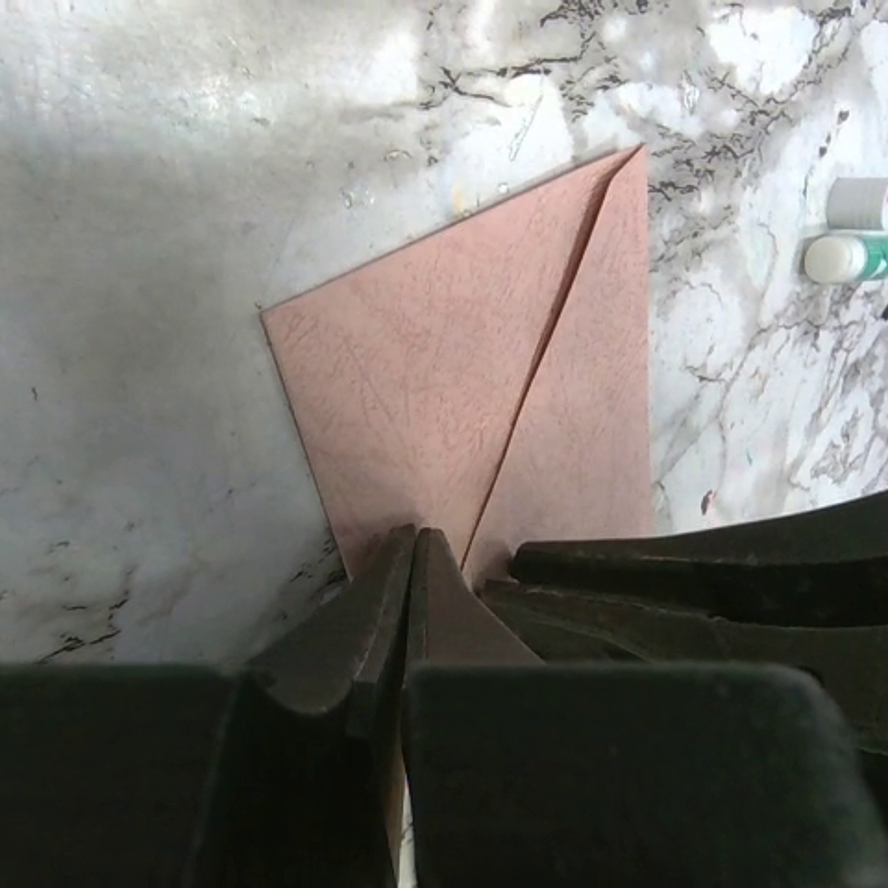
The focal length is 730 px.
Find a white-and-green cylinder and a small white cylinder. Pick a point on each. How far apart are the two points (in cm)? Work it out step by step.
White-and-green cylinder: at (850, 259), depth ~ 27.1 cm
Small white cylinder: at (863, 200), depth ~ 27.9 cm
Gap in the image plane ~ 2.7 cm
Depth gap = 27.9 - 27.1 = 0.8 cm
Straight-line distance = sqrt(gap in the image plane**2 + depth gap**2) = sqrt(2.7**2 + 0.8**2) = 2.8 cm
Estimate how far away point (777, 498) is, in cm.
33.1
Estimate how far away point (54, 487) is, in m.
0.101
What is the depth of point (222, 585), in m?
0.125
